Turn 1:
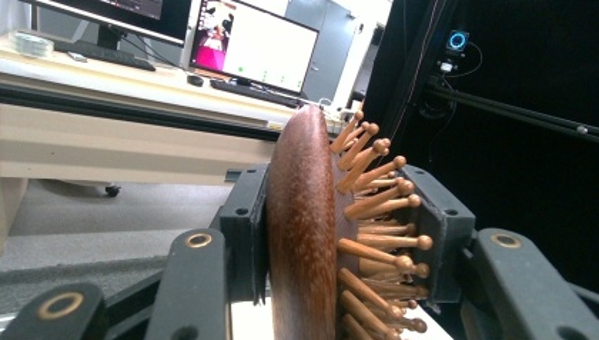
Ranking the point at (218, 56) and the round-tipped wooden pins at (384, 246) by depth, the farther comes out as the point at (218, 56).
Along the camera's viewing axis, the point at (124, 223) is 1475 mm out.
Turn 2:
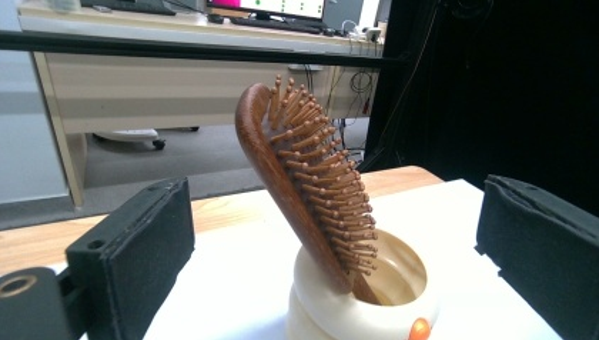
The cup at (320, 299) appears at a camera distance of 192 mm.
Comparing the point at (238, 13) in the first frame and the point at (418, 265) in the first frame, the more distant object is the point at (238, 13) in the first frame.
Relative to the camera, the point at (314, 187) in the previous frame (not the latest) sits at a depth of 78 mm.
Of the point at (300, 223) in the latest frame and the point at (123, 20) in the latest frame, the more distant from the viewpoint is the point at (123, 20) in the latest frame.
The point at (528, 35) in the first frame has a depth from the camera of 1076 mm.
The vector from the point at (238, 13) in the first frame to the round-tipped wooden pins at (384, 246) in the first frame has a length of 1602 mm.
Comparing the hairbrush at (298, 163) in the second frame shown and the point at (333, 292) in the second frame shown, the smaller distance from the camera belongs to the hairbrush at (298, 163) in the second frame shown.
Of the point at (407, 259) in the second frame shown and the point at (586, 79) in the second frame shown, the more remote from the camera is the point at (586, 79) in the second frame shown.
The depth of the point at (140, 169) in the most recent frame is 1562 mm.
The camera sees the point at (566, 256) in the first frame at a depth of 977 mm.
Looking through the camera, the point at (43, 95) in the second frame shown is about 1051 mm away.
